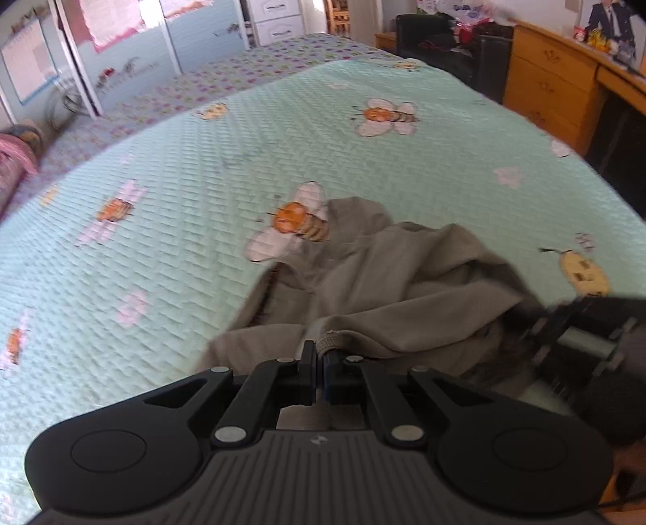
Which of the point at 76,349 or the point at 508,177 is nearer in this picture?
the point at 76,349

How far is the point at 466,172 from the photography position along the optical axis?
396 mm

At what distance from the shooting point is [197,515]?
3.6 centimetres

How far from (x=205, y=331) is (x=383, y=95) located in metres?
0.608

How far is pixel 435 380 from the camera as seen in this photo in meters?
0.087

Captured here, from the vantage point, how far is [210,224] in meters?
0.393

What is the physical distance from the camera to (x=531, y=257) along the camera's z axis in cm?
29.5

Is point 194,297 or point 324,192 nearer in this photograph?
point 194,297

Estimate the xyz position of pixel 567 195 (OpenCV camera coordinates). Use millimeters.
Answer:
(402, -125, 345)

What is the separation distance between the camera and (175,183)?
47.3 centimetres

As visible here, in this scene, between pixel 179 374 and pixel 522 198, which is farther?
pixel 522 198

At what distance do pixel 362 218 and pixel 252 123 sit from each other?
15.67 inches

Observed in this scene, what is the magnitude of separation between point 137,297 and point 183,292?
7.2 cm

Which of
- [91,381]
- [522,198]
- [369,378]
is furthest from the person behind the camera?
[522,198]

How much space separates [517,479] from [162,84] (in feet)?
5.064

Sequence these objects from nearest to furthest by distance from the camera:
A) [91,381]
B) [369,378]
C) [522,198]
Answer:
1. [369,378]
2. [91,381]
3. [522,198]

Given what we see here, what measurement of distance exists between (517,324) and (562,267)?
18.1cm

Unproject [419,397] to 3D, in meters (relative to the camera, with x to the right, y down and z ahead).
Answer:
(0.030, 0.037, 0.081)

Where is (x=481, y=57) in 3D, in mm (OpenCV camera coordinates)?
(697, -918, 884)

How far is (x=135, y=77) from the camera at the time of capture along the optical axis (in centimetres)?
154.5

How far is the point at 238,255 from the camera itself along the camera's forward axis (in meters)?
0.352

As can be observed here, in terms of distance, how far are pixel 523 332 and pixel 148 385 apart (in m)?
0.351

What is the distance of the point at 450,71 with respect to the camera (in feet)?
3.585
